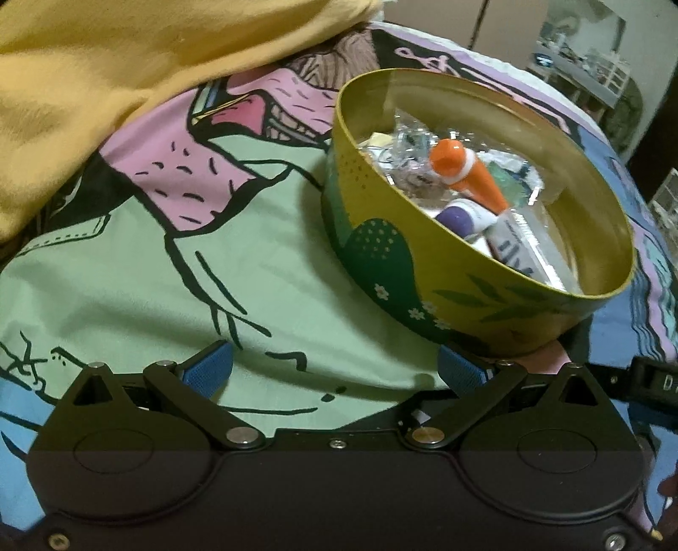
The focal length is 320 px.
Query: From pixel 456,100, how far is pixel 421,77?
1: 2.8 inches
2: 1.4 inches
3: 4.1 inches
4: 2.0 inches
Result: 4
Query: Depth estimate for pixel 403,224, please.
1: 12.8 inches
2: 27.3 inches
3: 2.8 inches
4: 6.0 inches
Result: 4
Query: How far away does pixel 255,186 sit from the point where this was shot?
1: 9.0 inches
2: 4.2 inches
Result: 1
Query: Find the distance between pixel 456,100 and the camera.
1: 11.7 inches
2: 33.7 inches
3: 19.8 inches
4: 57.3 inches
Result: 1
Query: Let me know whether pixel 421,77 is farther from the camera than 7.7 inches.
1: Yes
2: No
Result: 1
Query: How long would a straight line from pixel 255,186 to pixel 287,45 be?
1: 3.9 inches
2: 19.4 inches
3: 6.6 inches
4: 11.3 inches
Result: 4
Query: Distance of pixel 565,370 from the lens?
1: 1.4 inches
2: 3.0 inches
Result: 2
